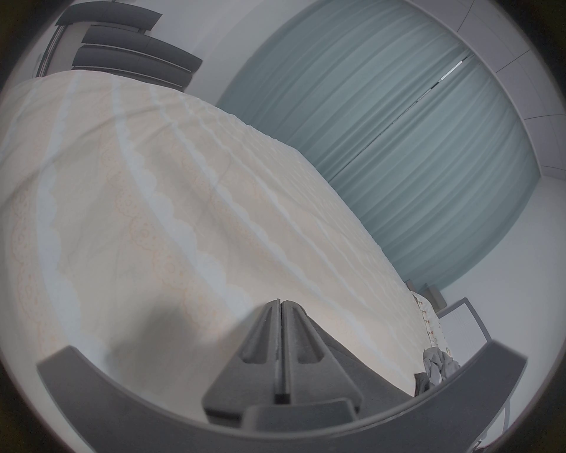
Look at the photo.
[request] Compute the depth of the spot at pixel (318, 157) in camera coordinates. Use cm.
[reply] 127.4 centimeters
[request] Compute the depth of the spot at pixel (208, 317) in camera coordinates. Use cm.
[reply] 7.4 centimeters
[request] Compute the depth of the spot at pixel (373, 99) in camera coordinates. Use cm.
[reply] 93.5 centimeters
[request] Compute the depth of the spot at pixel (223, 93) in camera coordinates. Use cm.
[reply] 143.2 centimeters
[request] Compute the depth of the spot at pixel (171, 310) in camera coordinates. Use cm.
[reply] 6.2 centimeters
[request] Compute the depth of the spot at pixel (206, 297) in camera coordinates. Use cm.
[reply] 8.1 centimeters
